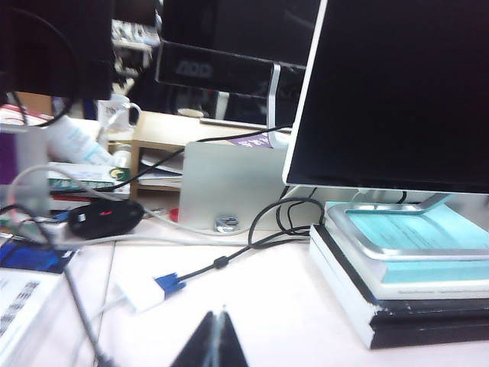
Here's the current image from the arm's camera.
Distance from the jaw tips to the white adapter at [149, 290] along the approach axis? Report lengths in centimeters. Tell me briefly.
Around 26.1 cm to go.

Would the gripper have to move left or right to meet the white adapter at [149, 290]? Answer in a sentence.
Pretty sure it's left.

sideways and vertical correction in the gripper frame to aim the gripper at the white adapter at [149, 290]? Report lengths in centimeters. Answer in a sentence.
The gripper should go 12.5 cm left and 25.9 cm down.

